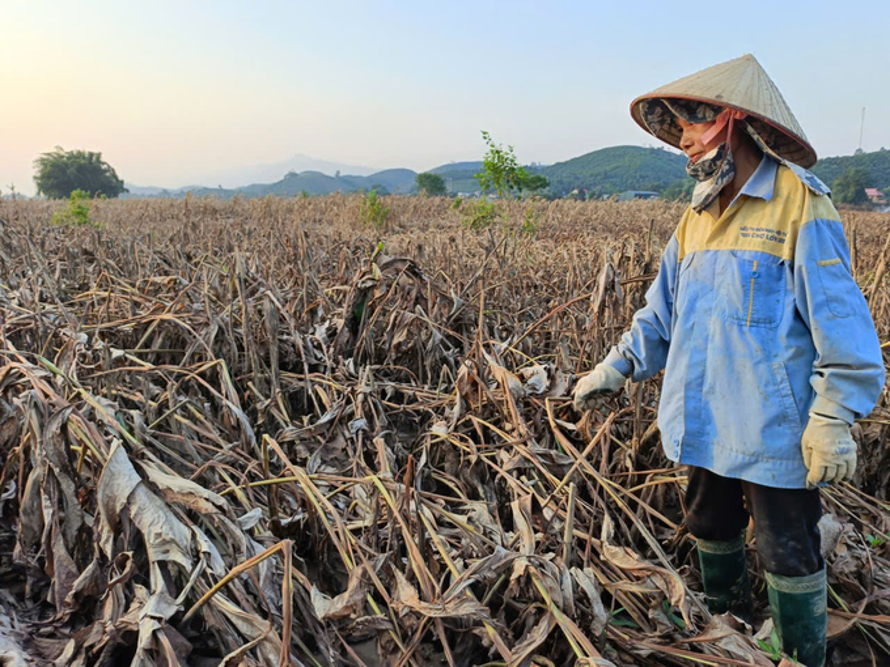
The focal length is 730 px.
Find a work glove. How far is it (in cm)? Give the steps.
Location: (827, 450)
Edges: (823, 415), (830, 483)
Size in the image = √((830 - 823)² + (483 - 415)²) = 68 px
Physical size ≈ 14.5 cm
Distance = focal length × physical size / size in the image = 730 × 14.5 / 68 = 155.7 cm
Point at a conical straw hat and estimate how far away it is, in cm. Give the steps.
Location: (741, 97)
Edges: (638, 97), (814, 151)
Size in the image = √((814 - 638)² + (151 - 97)²) = 184 px
Physical size ≈ 43.3 cm
Distance = focal length × physical size / size in the image = 730 × 43.3 / 184 = 171.8 cm
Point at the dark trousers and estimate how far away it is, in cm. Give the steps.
Location: (768, 514)
Edges: (687, 489), (819, 548)
Size in the image = √((819 - 687)² + (548 - 489)²) = 145 px
Physical size ≈ 34.2 cm
Distance = focal length × physical size / size in the image = 730 × 34.2 / 145 = 172.2 cm
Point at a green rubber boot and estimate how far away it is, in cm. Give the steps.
Location: (725, 577)
Edges: (717, 542), (740, 617)
Size in the image = √((740 - 717)² + (617 - 542)²) = 78 px
Physical size ≈ 20.8 cm
Distance = focal length × physical size / size in the image = 730 × 20.8 / 78 = 194.7 cm
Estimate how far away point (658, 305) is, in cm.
195.2
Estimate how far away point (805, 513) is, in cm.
168.8
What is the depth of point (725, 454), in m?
1.722
